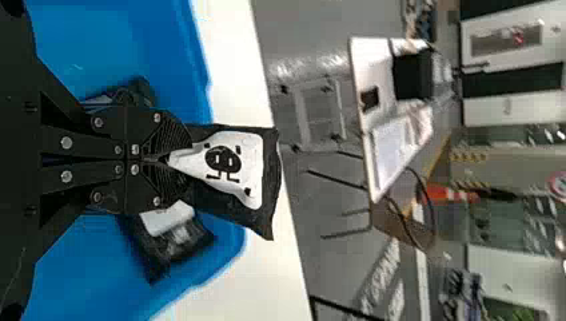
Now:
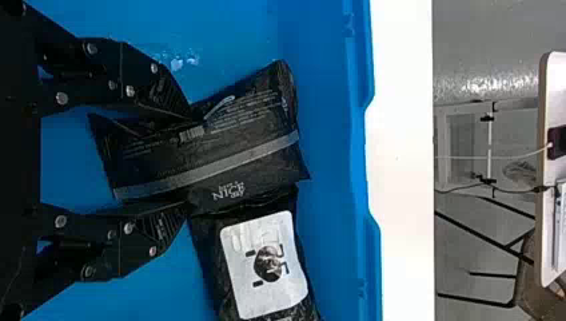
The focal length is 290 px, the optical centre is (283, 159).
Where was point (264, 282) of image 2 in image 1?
[161, 207]
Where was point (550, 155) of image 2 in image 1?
[364, 112]
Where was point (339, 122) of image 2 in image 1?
[192, 97]
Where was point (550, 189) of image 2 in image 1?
[368, 135]
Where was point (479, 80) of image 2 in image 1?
[326, 59]
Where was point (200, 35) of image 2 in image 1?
[78, 44]
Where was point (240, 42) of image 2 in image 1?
[111, 47]
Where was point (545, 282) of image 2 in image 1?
[374, 200]
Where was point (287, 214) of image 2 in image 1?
hidden
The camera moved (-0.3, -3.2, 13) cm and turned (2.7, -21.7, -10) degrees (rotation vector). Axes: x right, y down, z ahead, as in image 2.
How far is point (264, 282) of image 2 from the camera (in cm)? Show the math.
Match in image 1: (161, 207)
Lens distortion: small
Without the rotation = (161, 207) rotated by (-2.7, 21.7, 10) degrees = (269, 206)
Disparity in y = 206 − 282 = -76 px
Pixels from centre = 206 − 159 = 47 px
Depth = (focal length × move down − pixels from centre × move ahead) / disparity = (290 × (-3.2) − 47 × 13) / (-76) = (-928 − 611) / (-76) = -1539 / (-76) = 20.2 cm
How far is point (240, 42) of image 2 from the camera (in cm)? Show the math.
Match in image 1: (111, 47)
Lens distortion: small
Without the rotation = (111, 47) rotated by (-2.7, 21.7, 10) degrees = (255, 59)
Disparity in y = 59 − 42 = 17 px
Pixels from centre = 59 − 159 = -100 px
Depth = (focal length × move down − pixels from centre × move ahead) / disparity = (290 × (-3.2) − (-100) × 13) / 17 = (-928 − (-1300)) / 17 = 372 / 17 = 21.9 cm
